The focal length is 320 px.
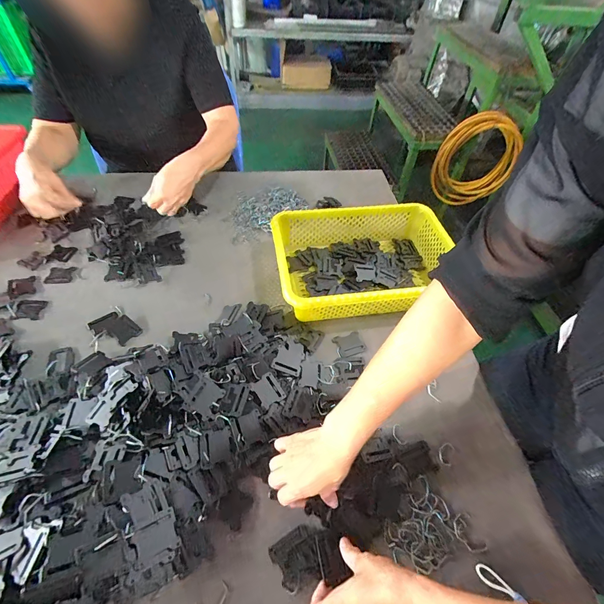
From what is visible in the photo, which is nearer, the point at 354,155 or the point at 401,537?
the point at 401,537

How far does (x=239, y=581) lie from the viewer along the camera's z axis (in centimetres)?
37.9

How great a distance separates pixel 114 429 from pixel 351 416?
337mm

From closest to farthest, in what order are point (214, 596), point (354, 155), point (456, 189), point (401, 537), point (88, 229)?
1. point (214, 596)
2. point (401, 537)
3. point (88, 229)
4. point (456, 189)
5. point (354, 155)

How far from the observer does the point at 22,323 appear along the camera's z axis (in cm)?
58.3

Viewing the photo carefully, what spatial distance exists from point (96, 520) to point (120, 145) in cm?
115.2

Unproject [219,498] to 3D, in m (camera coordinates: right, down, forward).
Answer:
(-0.107, 0.256, 0.419)

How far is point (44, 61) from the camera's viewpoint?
0.735 m

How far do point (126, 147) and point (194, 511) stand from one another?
3.877 feet

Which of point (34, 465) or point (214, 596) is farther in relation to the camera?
point (34, 465)

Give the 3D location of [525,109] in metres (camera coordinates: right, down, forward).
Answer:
(1.100, -0.945, 1.584)

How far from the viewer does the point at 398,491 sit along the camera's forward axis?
1.452 feet

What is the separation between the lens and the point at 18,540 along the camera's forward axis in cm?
36.9

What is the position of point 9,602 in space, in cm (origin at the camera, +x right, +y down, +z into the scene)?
(-30.7, 31.6, 33.9)

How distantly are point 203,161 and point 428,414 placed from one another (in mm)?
666

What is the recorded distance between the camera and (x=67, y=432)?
1.488 ft

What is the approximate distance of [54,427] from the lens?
0.461 metres

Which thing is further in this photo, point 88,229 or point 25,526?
point 88,229

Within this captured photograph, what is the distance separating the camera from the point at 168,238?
0.738m

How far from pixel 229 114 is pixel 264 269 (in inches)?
17.08

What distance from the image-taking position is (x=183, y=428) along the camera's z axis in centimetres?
46.8

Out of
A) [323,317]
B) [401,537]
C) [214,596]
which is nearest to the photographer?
[214,596]

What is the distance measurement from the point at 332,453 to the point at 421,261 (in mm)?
513
